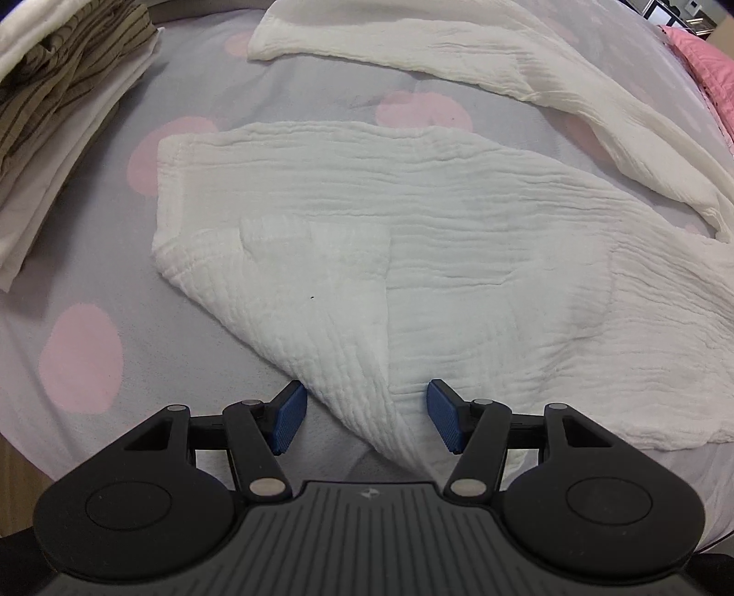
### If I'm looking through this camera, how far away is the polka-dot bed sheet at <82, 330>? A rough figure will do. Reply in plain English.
157 millimeters from the camera.

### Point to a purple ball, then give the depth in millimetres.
I don't see a purple ball.

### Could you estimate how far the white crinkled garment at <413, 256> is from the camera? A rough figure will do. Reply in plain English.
It's roughly 189 millimeters from the lens.

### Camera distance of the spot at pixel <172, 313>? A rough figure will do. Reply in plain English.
It's roughly 167 millimeters from the lens.

